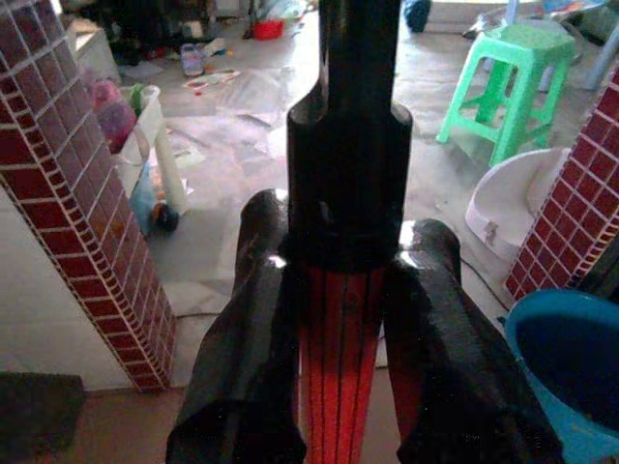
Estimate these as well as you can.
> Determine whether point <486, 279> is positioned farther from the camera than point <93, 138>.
yep
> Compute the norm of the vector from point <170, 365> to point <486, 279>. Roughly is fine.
roughly 82 cm
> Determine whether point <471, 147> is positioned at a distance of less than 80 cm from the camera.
nope
